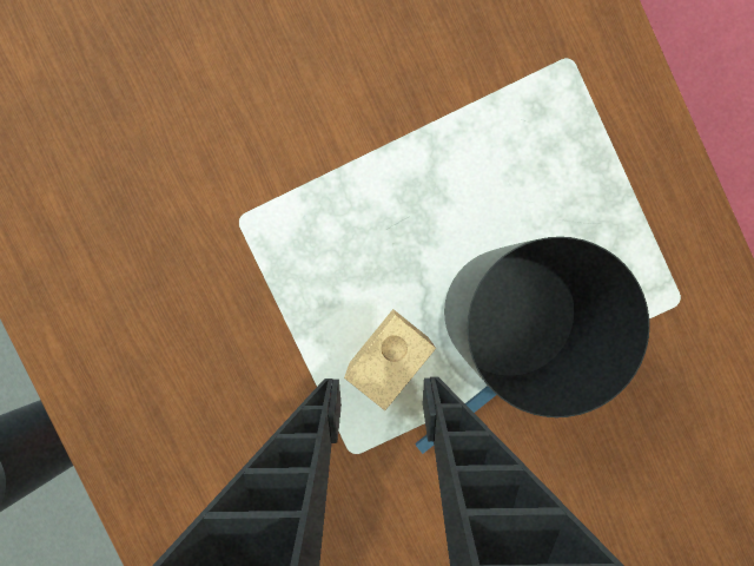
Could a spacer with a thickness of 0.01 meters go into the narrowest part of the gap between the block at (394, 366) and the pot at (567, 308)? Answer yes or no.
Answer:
yes
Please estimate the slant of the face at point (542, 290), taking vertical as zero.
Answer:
about 90°
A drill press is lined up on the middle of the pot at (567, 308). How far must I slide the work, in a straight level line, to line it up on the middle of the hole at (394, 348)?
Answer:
about 0.11 meters
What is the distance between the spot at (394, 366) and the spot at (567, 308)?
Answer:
about 0.18 meters
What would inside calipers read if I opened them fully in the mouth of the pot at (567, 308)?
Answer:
about 0.12 meters
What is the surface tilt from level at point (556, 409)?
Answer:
about 90°
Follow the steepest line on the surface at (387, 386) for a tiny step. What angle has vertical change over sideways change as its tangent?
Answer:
about 0°
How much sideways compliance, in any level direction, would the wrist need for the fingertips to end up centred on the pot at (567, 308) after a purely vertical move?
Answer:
about 0.12 meters
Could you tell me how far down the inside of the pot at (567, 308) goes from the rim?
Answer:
about 0.10 meters
